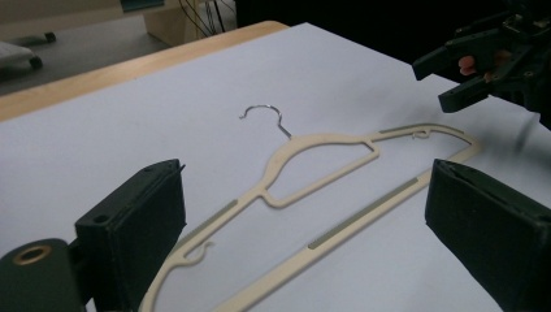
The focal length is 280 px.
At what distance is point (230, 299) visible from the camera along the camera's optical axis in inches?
7.89

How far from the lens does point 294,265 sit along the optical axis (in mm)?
222

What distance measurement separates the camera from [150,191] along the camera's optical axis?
0.075 meters

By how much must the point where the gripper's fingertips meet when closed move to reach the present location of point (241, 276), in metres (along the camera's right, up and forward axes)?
(-0.036, -0.084, 0.100)

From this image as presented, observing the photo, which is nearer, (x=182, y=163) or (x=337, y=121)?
(x=182, y=163)

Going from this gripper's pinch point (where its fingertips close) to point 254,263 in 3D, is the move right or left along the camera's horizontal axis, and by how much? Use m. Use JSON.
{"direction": "left", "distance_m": 0.027}

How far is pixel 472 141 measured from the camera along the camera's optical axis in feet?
1.177

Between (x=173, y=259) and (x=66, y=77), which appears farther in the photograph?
(x=66, y=77)

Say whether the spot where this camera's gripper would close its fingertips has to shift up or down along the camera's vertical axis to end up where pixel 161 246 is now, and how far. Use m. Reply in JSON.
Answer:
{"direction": "down", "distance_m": 0.018}

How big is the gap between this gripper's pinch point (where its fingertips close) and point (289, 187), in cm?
16.9

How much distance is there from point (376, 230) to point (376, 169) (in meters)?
0.080

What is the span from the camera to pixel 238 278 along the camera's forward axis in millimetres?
212

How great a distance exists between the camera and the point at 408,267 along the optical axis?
0.230 metres

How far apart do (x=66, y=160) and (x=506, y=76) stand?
0.429 m

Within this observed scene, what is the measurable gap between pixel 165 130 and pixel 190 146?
4.1 cm

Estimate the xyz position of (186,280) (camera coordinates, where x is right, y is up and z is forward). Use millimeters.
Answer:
(-66, -92, 208)

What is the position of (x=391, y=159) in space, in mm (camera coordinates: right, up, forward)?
(133, -4, 324)

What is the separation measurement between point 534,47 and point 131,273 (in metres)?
0.355

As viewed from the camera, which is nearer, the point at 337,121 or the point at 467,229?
the point at 467,229

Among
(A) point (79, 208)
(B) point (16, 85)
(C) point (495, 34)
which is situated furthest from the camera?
(B) point (16, 85)

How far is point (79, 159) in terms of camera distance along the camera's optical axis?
28.3cm

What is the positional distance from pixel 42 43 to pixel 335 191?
2135mm

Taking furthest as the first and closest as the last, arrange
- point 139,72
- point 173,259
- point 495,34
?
point 139,72 > point 495,34 > point 173,259

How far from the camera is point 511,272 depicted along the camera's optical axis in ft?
0.210

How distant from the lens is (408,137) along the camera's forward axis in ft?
1.170

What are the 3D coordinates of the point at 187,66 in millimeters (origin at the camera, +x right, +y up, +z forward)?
(-136, 138, 436)

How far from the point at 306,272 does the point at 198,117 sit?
0.223 meters
